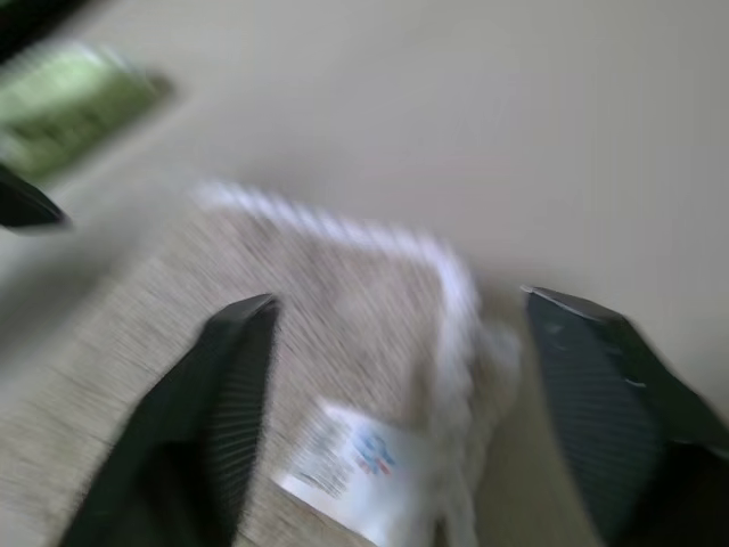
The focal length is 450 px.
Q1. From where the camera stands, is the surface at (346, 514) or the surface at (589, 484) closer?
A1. surface at (589, 484)

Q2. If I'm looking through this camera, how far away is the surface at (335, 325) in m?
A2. 0.162

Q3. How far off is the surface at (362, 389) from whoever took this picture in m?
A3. 0.147

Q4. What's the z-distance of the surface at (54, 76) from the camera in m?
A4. 0.352

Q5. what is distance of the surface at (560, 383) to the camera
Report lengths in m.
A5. 0.084

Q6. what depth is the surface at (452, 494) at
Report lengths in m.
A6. 0.123

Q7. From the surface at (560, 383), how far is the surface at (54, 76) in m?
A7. 0.424

